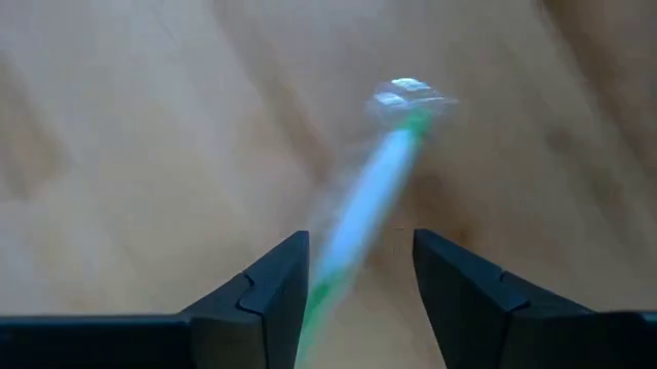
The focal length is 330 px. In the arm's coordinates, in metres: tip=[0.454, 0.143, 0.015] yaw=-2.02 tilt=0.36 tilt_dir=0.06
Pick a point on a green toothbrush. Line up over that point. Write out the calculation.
Green toothbrush: at (380, 174)
Where the gripper would land: (370, 231)
Offset right in the picture ~ 0.003 m
Offset up in the picture ~ 0.021 m
Picture right, in the arm's axes = (cos(yaw), sin(yaw)) = (cos(-2.02), sin(-2.02)) = (-0.434, -0.901)
Picture up, in the arm's axes = (-sin(yaw), cos(yaw)) = (0.901, -0.434)
Move = offset right * picture right + offset up * picture up = 0.003 * (-0.434, -0.901) + 0.021 * (0.901, -0.434) = (0.018, -0.012) m
New position = tip + move = (0.454, 0.143) + (0.018, -0.012) = (0.472, 0.131) m
Length of the move = sqrt(0.018**2 + (-0.012)**2) = 0.022 m
Lined up before moving (within 0.02 m)? 0.022 >= 0.02, so no
